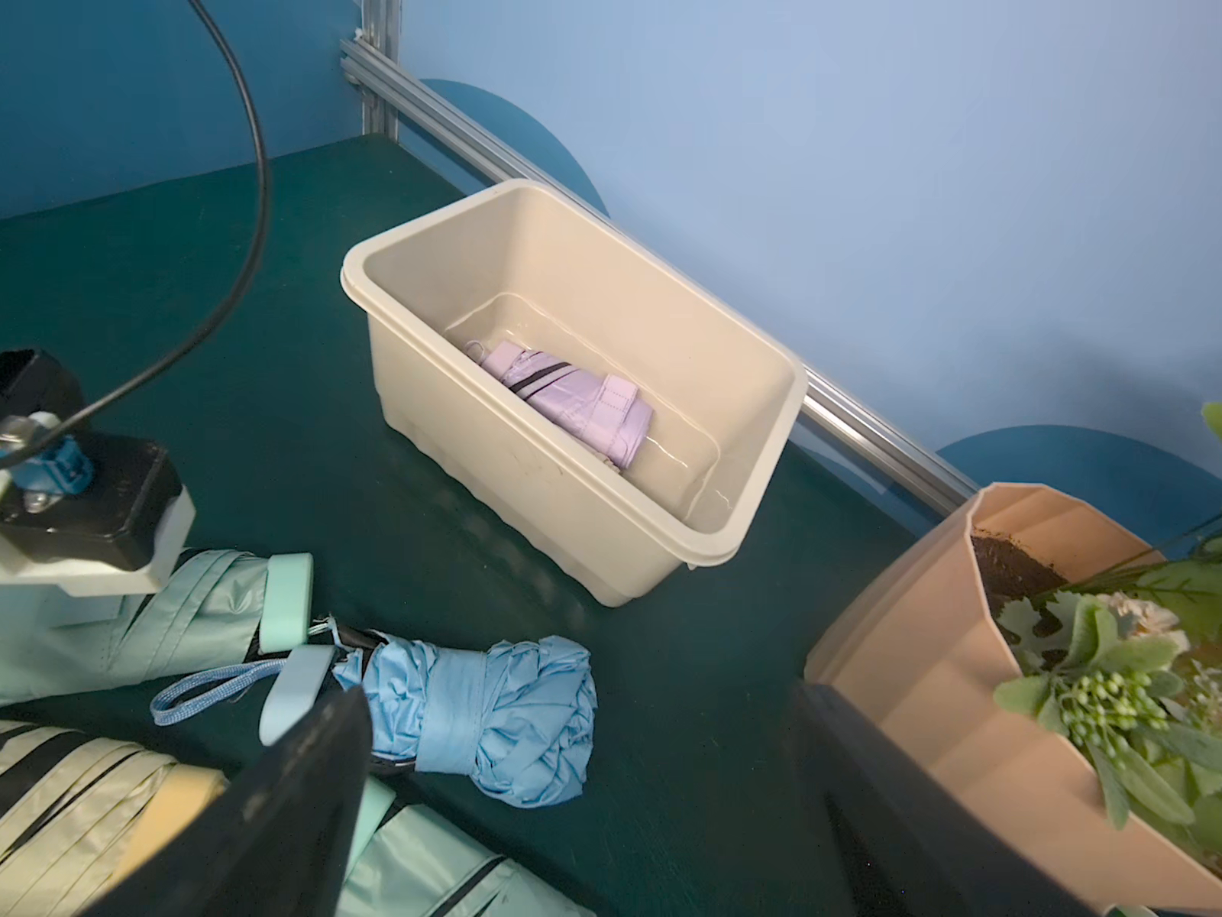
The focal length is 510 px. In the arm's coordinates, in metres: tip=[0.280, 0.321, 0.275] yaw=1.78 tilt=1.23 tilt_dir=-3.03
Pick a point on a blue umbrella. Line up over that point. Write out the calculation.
Blue umbrella: pixel (482, 714)
Going straight down, the gripper lands at: (444, 871)
Offset right in the image ≈ 0.007 m
Offset up in the image ≈ 0.062 m
Image right, in the arm's axes = (cos(yaw), sin(yaw)) = (cos(1.78), sin(1.78)) = (-0.208, 0.978)
Image up, in the arm's axes = (-sin(yaw), cos(yaw)) = (-0.978, -0.208)
Move = offset right × image right + offset up × image up = 0.007 × (-0.208, 0.978) + 0.062 × (-0.978, -0.208) = (-0.062, -0.006) m
Goal = tip + move = (0.280, 0.321) + (-0.062, -0.006) = (0.218, 0.315) m
Length of the move = √((-0.062)² + (-0.006)²) = 0.062 m
Lined up before the move (within 0.02 m)? 0.062 ≥ 0.02, so no
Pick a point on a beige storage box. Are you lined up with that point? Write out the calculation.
Beige storage box: pixel (502, 269)
Going straight down, the gripper lands at: (444, 871)
Offset right in the image ≈ -0.026 m (measured parallel to the ground, though from here the point appears right of the landing spot)
Offset up in the image ≈ 0.386 m
Image right, in the arm's axes = (cos(yaw), sin(yaw)) = (cos(1.78), sin(1.78)) = (-0.208, 0.978)
Image up, in the arm's axes = (-sin(yaw), cos(yaw)) = (-0.978, -0.208)
Move = offset right × image right + offset up × image up = -0.026 × (-0.208, 0.978) + 0.386 × (-0.978, -0.208) = (-0.372, -0.106) m
Goal = tip + move = (0.280, 0.321) + (-0.372, -0.106) = (-0.092, 0.215) m
Length of the move = √((-0.372)² + (-0.106)²) = 0.387 m
Lined up (within 0.02 m)? 0.387 ≥ 0.02, so no
